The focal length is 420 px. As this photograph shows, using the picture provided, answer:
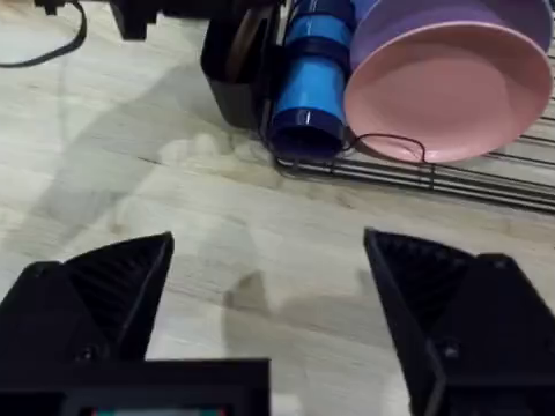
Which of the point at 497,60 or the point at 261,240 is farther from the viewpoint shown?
the point at 261,240

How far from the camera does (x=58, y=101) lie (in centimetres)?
49.4

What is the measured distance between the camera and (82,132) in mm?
486

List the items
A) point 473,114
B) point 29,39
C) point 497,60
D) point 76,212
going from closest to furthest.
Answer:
point 497,60
point 473,114
point 76,212
point 29,39

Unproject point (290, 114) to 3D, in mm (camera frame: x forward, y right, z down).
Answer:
(401, 12, -88)

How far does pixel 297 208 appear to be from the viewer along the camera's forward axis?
1.546 feet

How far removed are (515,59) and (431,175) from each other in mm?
156

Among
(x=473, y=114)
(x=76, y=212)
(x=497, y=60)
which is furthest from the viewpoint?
(x=76, y=212)

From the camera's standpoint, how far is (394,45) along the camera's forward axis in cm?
35.3

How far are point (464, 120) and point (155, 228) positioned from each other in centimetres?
33.9

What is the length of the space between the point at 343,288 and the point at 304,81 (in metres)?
0.217

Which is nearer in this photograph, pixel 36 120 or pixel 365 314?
pixel 365 314

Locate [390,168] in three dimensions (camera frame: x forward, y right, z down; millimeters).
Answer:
(487, 128, -46)

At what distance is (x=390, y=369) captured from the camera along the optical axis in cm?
43.3

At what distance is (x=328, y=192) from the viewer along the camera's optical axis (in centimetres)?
47.7

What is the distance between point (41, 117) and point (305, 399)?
0.433m

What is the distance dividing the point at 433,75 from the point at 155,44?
1.082 feet

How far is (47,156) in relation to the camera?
477mm

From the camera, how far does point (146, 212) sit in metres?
0.465

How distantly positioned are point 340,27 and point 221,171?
0.197 meters

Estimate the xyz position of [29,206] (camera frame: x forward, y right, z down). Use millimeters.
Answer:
(462, -277, -2)

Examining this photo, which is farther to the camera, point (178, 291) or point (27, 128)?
point (27, 128)

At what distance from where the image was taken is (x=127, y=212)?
0.464 m
